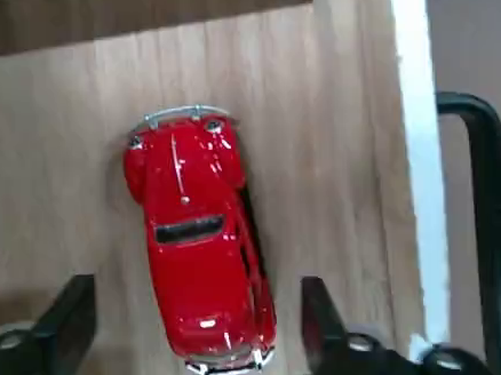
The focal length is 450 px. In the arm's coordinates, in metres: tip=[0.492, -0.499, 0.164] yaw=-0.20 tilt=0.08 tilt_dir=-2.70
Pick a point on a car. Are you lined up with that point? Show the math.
Car: pixel (182, 160)
Where the gripper would land: (205, 270)
Gap right in the picture: about -0.010 m
Gap up in the picture: about 0.041 m
Picture right, in the arm's axes = (cos(yaw), sin(yaw)) = (cos(-0.20), sin(-0.20)) = (0.980, -0.199)
Picture up, in the arm's axes = (-sin(yaw), cos(yaw)) = (0.199, 0.980)
Move = gap right * picture right + gap up * picture up = -0.010 * (0.980, -0.199) + 0.041 * (0.199, 0.980) = (-0.002, 0.042) m
Target = tip + move = (0.492, -0.499) + (-0.002, 0.042) = (0.490, -0.457) m
Distance to move = sqrt((-0.002)^2 + 0.042^2) = 0.042 m
Lined up (within 0.02 m)? 0.042 >= 0.02, so no
